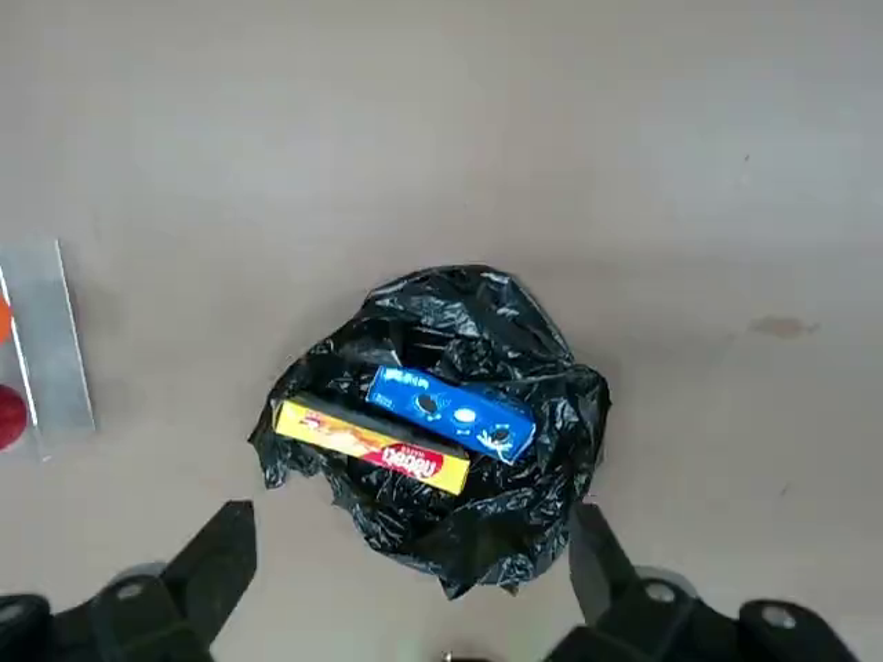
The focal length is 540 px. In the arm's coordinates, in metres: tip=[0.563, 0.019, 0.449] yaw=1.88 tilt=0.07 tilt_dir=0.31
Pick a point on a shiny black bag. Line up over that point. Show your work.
Shiny black bag: pixel (464, 324)
Spot straight below the gripper: (441, 315)
Error right in the image ≈ 0.022 m
Error up in the image ≈ -0.008 m
Image right, in the arm's axes = (cos(yaw), sin(yaw)) = (cos(1.88), sin(1.88)) = (-0.304, 0.953)
Image up, in the arm's axes = (-sin(yaw), cos(yaw)) = (-0.953, -0.304)
Move = error right · image right + error up · image up = 0.022 · (-0.304, 0.953) + (-0.008) · (-0.953, -0.304) = (0.001, 0.023) m
New position = tip + move = (0.563, 0.019) + (0.001, 0.023) = (0.564, 0.042) m
Distance to move = √(0.001² + 0.023²) = 0.023 m
Lined up before moving (within 0.02 m)? 0.023 ≥ 0.02, so no
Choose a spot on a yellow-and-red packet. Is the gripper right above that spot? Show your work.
Yellow-and-red packet: pixel (436, 465)
Spot straight below the gripper: (441, 315)
Error right in the image ≈ -0.005 m
Error up in the image ≈ -0.154 m
Image right, in the arm's axes = (cos(yaw), sin(yaw)) = (cos(1.88), sin(1.88)) = (-0.304, 0.953)
Image up, in the arm's axes = (-sin(yaw), cos(yaw)) = (-0.953, -0.304)
Move = error right · image right + error up · image up = -0.005 · (-0.304, 0.953) + (-0.154) · (-0.953, -0.304) = (0.148, 0.042) m
New position = tip + move = (0.563, 0.019) + (0.148, 0.042) = (0.711, 0.061) m
Distance to move = √(0.148² + 0.042²) = 0.154 m
Lined up (within 0.02 m)? 0.154 ≥ 0.02, so no
